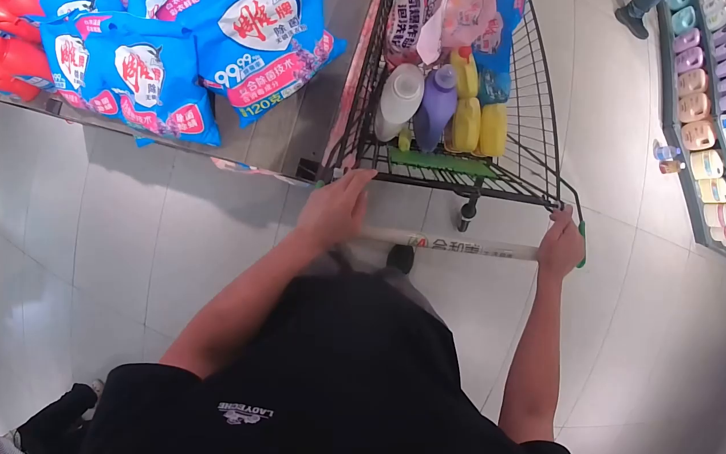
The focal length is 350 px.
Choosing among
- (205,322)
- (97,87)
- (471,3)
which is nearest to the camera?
(205,322)

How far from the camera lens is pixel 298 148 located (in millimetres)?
652

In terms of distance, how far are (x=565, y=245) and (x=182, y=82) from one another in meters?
0.72

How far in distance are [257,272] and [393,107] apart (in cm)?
51.8

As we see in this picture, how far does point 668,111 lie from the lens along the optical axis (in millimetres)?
1307

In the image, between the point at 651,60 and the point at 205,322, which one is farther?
the point at 651,60

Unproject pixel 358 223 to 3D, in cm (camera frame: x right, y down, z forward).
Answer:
(-0.8, -0.5, 55.9)

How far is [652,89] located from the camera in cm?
136.7

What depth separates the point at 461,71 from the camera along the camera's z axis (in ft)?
2.77

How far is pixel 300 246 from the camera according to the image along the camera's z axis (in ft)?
1.62

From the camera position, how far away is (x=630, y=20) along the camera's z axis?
1.27 m

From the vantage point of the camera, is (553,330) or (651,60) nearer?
(553,330)

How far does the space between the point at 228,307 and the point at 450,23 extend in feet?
2.99

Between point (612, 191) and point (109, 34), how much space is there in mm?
1949

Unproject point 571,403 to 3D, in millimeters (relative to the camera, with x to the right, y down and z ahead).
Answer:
(1210, 1032, 1588)

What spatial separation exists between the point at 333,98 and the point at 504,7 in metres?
0.61

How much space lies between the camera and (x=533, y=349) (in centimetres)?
49.0

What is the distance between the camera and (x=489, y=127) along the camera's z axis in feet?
2.84

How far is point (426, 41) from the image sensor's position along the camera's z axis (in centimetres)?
68.7

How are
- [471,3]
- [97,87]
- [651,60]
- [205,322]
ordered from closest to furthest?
1. [205,322]
2. [97,87]
3. [471,3]
4. [651,60]

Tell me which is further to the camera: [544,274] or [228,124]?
[228,124]

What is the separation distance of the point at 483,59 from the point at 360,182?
0.62 meters

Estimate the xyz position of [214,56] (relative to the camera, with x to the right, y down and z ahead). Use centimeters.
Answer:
(-24.7, -28.3, 50.0)
